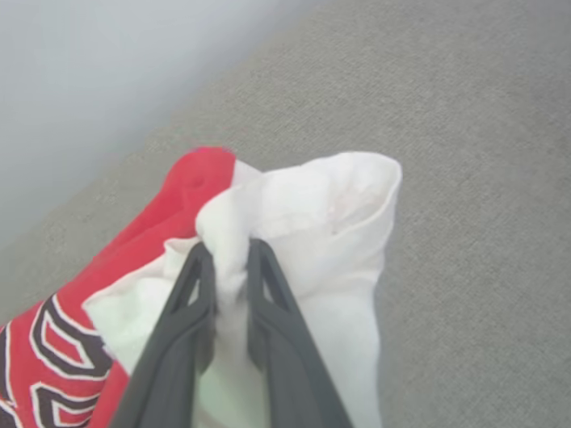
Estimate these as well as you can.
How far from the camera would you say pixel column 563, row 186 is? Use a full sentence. From where the picture was taken, pixel column 563, row 186 is about 11.6 inches away.
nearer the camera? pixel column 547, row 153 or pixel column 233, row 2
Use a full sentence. Of pixel column 547, row 153 and pixel column 233, row 2, the one in front from the camera's view is pixel column 547, row 153.
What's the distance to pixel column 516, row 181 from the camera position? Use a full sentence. Along the camera's viewing axis, pixel column 516, row 181 is 11.7 inches out.
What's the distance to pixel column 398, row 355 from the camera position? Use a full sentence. From the viewpoint of this photo, pixel column 398, row 355 is 9.6 inches away.
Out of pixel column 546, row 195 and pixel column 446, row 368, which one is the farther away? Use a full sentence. Given pixel column 546, row 195 and pixel column 446, row 368, the farther one from the lens is pixel column 546, row 195.
